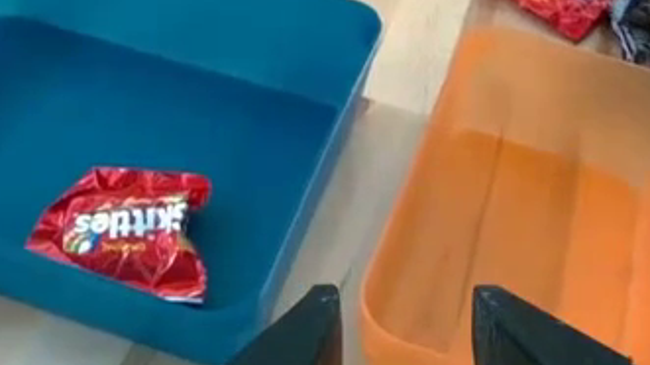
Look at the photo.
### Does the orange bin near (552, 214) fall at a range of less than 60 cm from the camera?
yes

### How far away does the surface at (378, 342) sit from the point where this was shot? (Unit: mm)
217 mm

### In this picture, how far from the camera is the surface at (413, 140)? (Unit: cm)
35.7 cm

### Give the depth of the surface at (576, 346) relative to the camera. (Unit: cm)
7.8 cm

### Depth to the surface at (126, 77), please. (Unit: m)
0.374 m

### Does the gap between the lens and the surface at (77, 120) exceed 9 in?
yes

